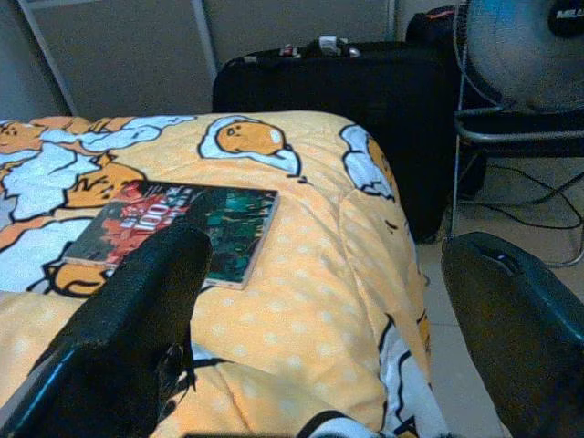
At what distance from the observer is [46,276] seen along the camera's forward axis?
1.215 ft

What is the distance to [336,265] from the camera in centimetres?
36.6

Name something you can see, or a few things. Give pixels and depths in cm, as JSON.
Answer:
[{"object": "book", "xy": [239, 228], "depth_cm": 40.1}]

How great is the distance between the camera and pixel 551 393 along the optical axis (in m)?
0.062

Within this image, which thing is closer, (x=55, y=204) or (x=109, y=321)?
(x=109, y=321)

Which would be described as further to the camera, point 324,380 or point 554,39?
point 554,39

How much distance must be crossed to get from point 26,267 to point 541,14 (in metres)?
1.008

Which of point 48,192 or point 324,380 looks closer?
point 324,380

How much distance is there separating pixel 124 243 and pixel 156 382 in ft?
1.183

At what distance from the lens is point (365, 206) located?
0.486m

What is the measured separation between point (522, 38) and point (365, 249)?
0.715 m

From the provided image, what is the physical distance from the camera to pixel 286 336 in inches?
11.82

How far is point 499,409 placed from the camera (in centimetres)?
7.5

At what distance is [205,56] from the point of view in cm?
126.3

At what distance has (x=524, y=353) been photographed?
2.67 inches

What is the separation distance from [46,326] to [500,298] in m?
0.301

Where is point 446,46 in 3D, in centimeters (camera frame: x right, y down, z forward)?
(38.1, -43.4, 92.9)

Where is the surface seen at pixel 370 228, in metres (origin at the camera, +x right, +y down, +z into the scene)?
(0.091, 0.012, 0.449)
